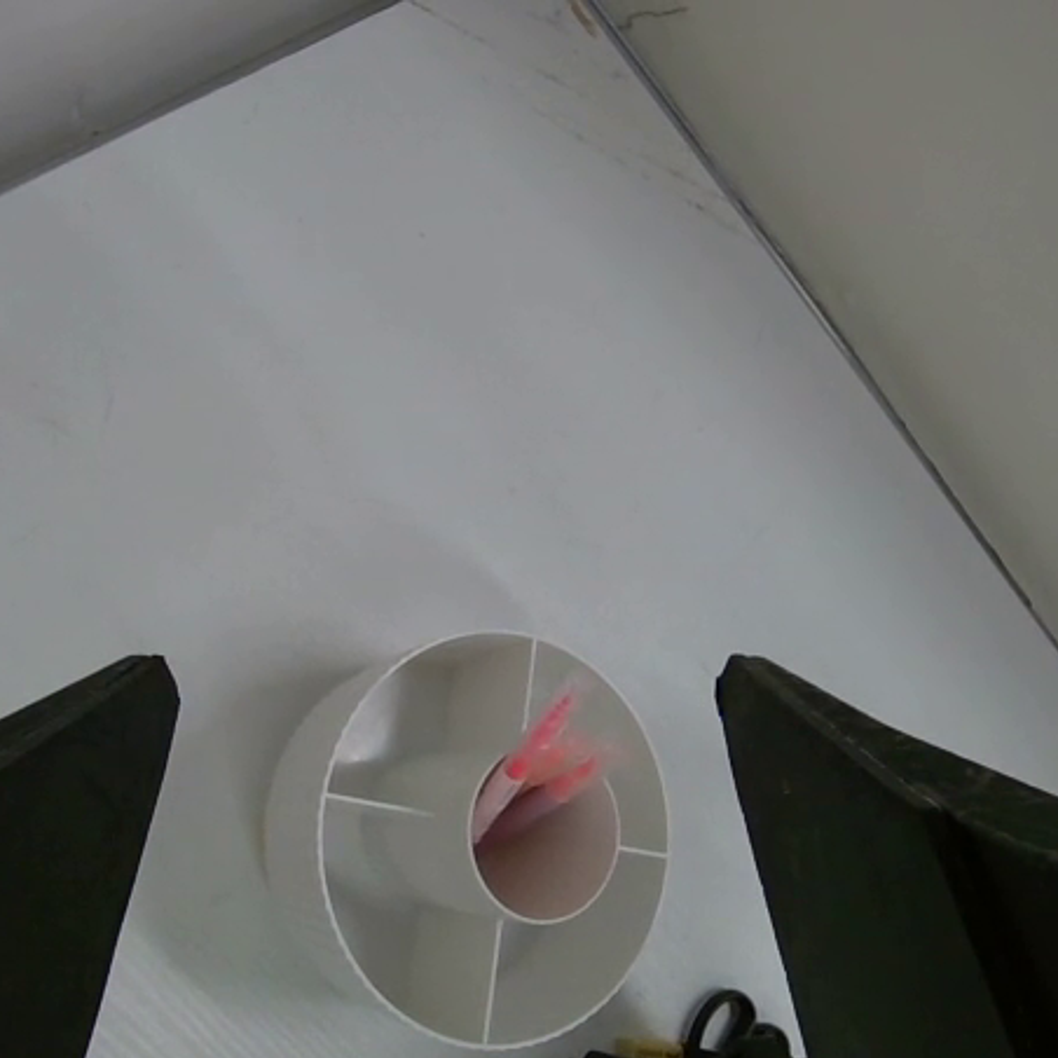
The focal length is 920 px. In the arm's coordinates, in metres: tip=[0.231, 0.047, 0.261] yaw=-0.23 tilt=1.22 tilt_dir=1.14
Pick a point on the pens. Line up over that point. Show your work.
Pens: pixel (530, 761)
Going straight down, the gripper lands at: (163, 773)
Offset right in the image ~ 0.100 m
Offset up in the image ~ 0.000 m
Image right, in the arm's axes = (cos(yaw), sin(yaw)) = (cos(-0.23), sin(-0.23)) = (0.974, -0.228)
Image up, in the arm's axes = (-sin(yaw), cos(yaw)) = (0.228, 0.974)
Move = offset right * image right + offset up * image up = 0.100 * (0.974, -0.228) + 0.000 * (0.228, 0.974) = (0.097, -0.023) m
Goal = tip + move = (0.231, 0.047) + (0.097, -0.023) = (0.328, 0.024) m
Length of the move = sqrt(0.097**2 + (-0.023)**2) = 0.100 m
Lined up already (within 0.02 m)? 0.100 >= 0.02, so no
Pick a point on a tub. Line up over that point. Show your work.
Tub: pixel (406, 972)
Going straight down, the gripper lands at: (163, 773)
Offset right in the image ~ 0.091 m
Offset up in the image ~ -0.075 m
Image right, in the arm's axes = (cos(yaw), sin(yaw)) = (cos(-0.23), sin(-0.23)) = (0.974, -0.228)
Image up, in the arm's axes = (-sin(yaw), cos(yaw)) = (0.228, 0.974)
Move = offset right * image right + offset up * image up = 0.091 * (0.974, -0.228) + (-0.075) * (0.228, 0.974) = (0.072, -0.094) m
Goal = tip + move = (0.231, 0.047) + (0.072, -0.094) = (0.303, -0.047) m
Length of the move = sqrt(0.072**2 + (-0.094)**2) = 0.118 m
Lined up already (within 0.02 m)? 0.118 >= 0.02, so no
